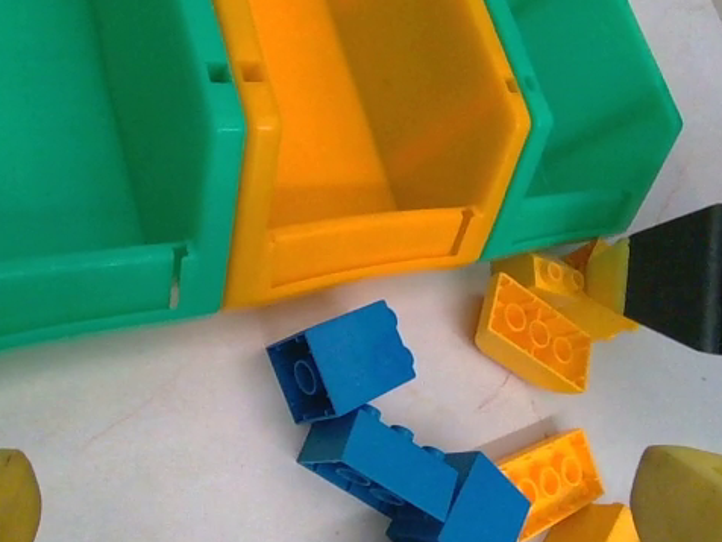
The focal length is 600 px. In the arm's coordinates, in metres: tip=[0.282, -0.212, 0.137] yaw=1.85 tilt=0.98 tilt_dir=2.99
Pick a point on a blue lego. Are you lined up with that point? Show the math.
Blue lego: at (339, 365)
Where the gripper would land if lowered straight down: (134, 499)
Offset right in the picture ≈ 0.056 m
Offset up in the picture ≈ 0.043 m
Picture right, in the arm's axes = (cos(yaw), sin(yaw)) = (cos(1.85), sin(1.85)) = (-0.276, 0.961)
Picture up, in the arm's axes = (-sin(yaw), cos(yaw)) = (-0.961, -0.276)
Move = offset right × picture right + offset up × picture up = 0.056 × (-0.276, 0.961) + 0.043 × (-0.961, -0.276) = (-0.057, 0.042) m
Target = tip + move = (0.282, -0.212) + (-0.057, 0.042) = (0.225, -0.170) m
Distance to move = √((-0.057)² + 0.042²) = 0.071 m
Lined up (within 0.02 m)? 0.071 ≥ 0.02, so no
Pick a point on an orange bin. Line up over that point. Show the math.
Orange bin: at (386, 107)
Where the gripper would land if lowered straight down: (134, 499)
Offset right in the picture ≈ 0.089 m
Offset up in the picture ≈ 0.170 m
Picture right, in the arm's axes = (cos(yaw), sin(yaw)) = (cos(1.85), sin(1.85)) = (-0.276, 0.961)
Picture up, in the arm's axes = (-sin(yaw), cos(yaw)) = (-0.961, -0.276)
Move = offset right × picture right + offset up × picture up = 0.089 × (-0.276, 0.961) + 0.170 × (-0.961, -0.276) = (-0.188, 0.039) m
Target = tip + move = (0.282, -0.212) + (-0.188, 0.039) = (0.094, -0.173) m
Distance to move = √((-0.188)² + 0.039²) = 0.192 m
Lined up before the move (within 0.02 m)? 0.192 ≥ 0.02, so no
